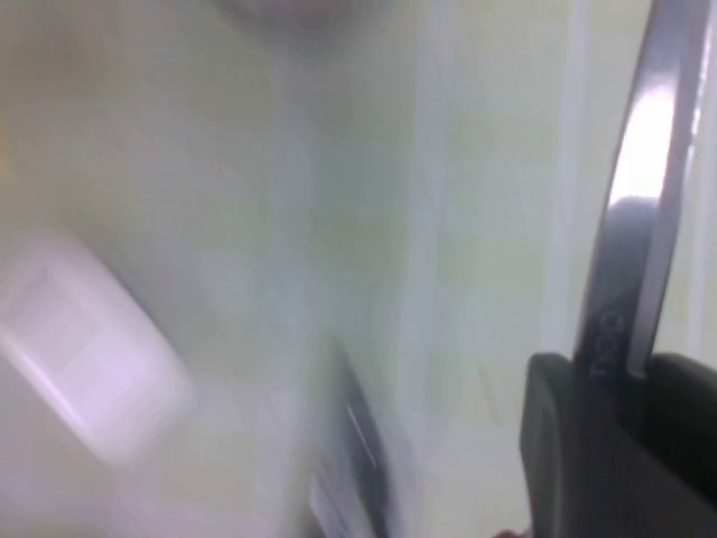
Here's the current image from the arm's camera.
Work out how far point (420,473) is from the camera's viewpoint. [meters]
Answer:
It's about 0.325 meters away.
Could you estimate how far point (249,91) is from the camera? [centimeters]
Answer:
That's 38.4 centimeters.
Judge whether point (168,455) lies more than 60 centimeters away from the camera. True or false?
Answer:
false
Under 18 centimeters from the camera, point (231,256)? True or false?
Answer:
false
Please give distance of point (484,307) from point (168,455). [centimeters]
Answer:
Roughly 17.4 centimeters in a straight line.
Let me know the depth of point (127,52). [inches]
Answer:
Approximately 15.6 inches.
